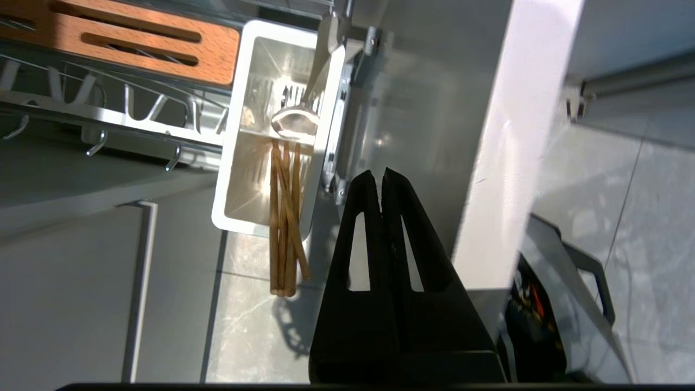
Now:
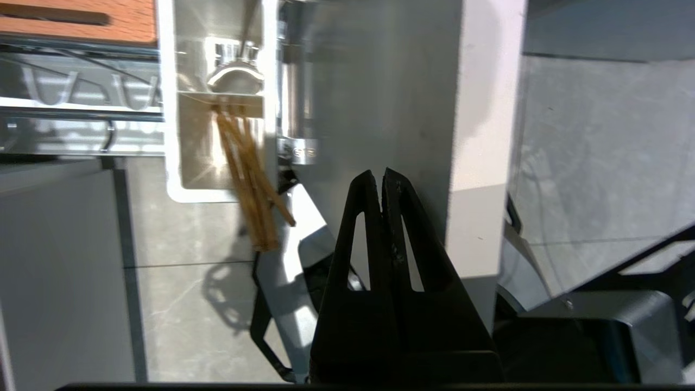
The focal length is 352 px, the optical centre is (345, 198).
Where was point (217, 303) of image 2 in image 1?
[283, 323]
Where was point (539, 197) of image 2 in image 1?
[629, 287]
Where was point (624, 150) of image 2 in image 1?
out of view
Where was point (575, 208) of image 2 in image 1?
[671, 309]
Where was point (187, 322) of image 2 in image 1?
[252, 334]
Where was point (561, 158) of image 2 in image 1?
[661, 251]
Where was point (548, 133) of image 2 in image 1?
[651, 222]
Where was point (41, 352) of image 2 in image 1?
[156, 338]
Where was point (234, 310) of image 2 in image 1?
[297, 333]
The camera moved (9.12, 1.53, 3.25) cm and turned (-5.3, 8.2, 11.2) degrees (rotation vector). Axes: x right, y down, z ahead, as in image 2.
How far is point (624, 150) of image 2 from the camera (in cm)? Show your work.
Match in image 1: out of view, so can't triangulate
Estimated depth: about 114.4 cm
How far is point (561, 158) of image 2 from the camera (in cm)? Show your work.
Match in image 1: (661, 251)
Lens distortion: too large to triangulate
Estimated depth: about 107.9 cm
